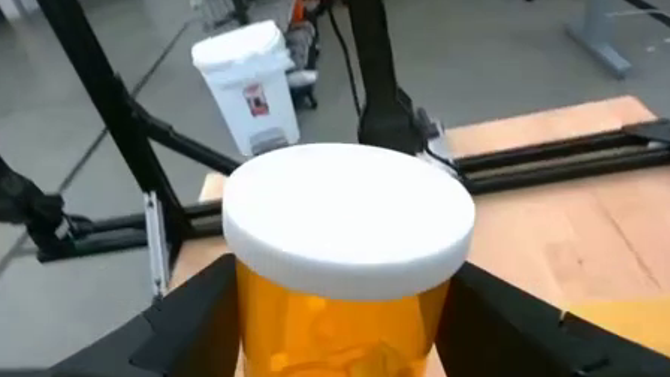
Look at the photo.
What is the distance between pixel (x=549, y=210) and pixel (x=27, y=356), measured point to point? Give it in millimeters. roughly 1932 millimeters
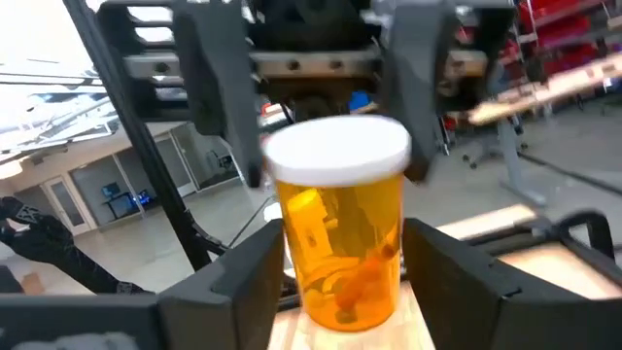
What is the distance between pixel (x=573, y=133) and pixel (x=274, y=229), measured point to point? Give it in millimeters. roughly 4367 millimeters
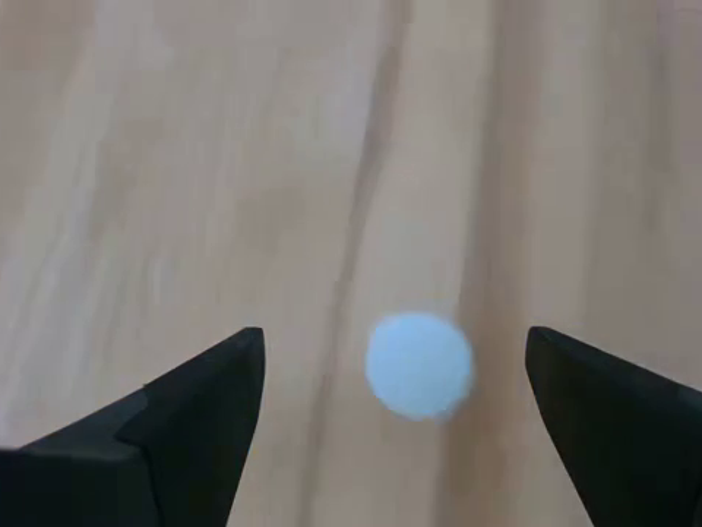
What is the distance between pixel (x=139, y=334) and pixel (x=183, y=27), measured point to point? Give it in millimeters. roughly 145 millimeters
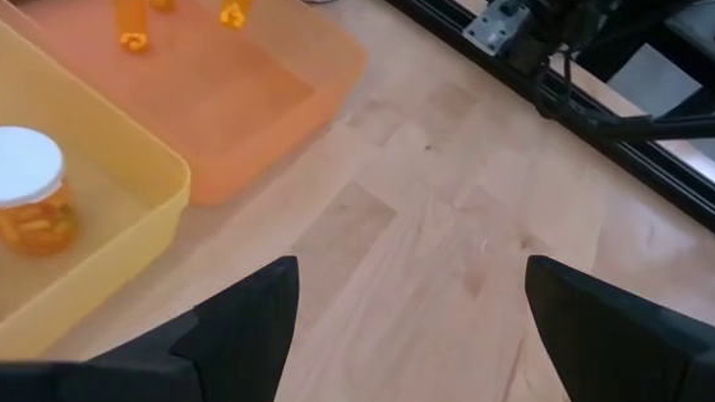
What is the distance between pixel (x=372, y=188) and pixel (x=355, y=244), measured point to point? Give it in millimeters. roughly 59 millimeters
